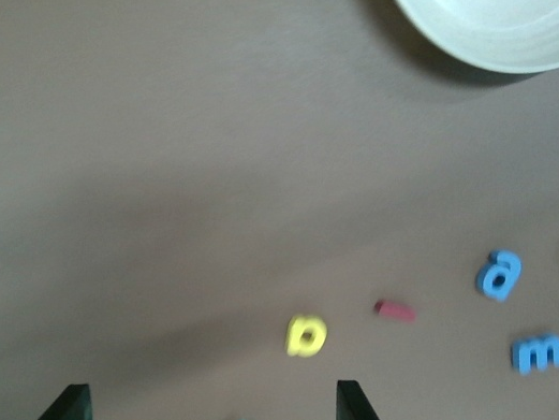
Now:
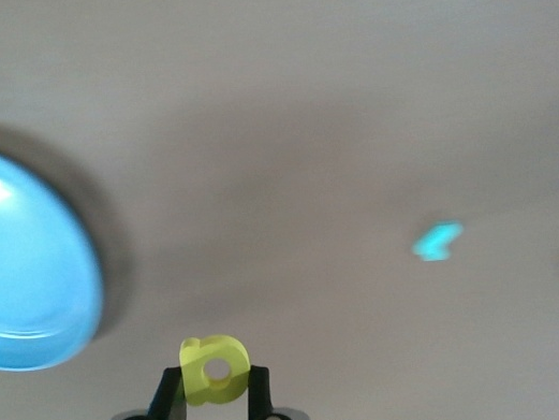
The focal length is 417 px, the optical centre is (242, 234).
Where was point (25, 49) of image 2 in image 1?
out of view
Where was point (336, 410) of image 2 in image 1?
out of view
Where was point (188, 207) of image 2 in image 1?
[8, 416]
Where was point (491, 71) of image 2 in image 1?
[274, 308]
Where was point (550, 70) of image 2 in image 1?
[315, 309]
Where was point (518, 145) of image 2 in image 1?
[300, 362]
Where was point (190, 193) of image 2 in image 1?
[11, 403]
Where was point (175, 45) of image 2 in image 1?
[0, 275]
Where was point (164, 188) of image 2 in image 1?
out of view
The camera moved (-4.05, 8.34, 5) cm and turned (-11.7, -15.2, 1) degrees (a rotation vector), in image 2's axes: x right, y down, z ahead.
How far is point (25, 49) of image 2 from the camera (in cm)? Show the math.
Same point in image 1: out of view, so can't triangulate
Depth by eye ≈ 26.2 cm
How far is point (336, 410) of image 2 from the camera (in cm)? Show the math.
Same point in image 1: out of view, so can't triangulate
Depth by eye ≈ 35.2 cm
